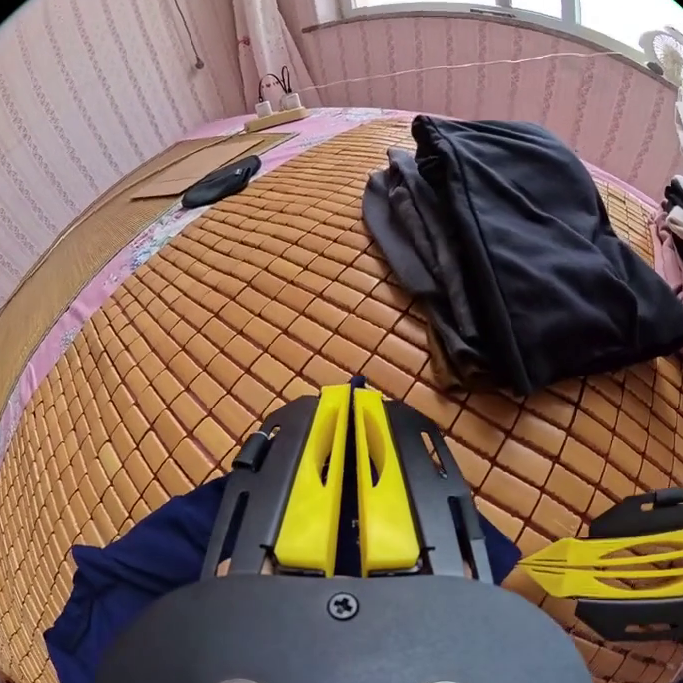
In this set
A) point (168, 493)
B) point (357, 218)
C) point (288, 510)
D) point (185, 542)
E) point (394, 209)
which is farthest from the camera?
point (357, 218)

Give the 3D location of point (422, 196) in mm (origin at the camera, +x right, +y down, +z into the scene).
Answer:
(78, -146, 257)

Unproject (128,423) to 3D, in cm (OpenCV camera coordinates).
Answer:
(-21.6, 7.3, 22.8)

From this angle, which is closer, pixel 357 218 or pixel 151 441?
pixel 151 441

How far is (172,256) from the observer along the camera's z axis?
0.38 metres

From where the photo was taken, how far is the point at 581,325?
149 mm

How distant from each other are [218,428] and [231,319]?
11.5 centimetres

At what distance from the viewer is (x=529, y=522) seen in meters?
0.13

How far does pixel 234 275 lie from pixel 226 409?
170 millimetres

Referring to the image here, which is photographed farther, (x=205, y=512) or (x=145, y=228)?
(x=145, y=228)

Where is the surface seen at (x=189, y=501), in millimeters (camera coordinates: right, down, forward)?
(-113, 111, 165)

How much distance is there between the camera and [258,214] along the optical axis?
1.293 ft

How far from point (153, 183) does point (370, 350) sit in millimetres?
904

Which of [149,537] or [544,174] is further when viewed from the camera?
[544,174]

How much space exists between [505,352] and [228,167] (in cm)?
63.2

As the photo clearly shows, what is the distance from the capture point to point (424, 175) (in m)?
0.25

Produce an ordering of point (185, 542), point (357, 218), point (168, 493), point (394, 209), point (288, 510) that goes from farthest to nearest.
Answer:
point (357, 218), point (394, 209), point (168, 493), point (185, 542), point (288, 510)

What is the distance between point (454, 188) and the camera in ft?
0.69

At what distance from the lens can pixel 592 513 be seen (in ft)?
0.40

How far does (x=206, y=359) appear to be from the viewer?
0.26m

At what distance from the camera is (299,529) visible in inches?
2.37

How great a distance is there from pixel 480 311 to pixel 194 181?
69.3 centimetres

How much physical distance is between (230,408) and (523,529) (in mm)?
240
